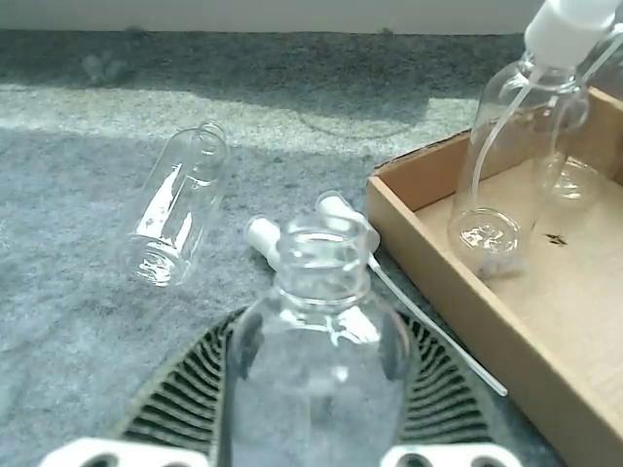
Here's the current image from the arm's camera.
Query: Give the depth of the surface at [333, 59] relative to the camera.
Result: 37.5 centimetres from the camera.
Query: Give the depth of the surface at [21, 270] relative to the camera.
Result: 24.3 centimetres from the camera.
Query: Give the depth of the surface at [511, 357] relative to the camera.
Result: 16.6 centimetres from the camera.
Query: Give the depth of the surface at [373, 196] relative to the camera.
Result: 21.8 centimetres from the camera.
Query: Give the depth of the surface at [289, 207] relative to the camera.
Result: 26.4 centimetres from the camera.
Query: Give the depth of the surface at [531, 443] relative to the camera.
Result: 17.1 centimetres from the camera.
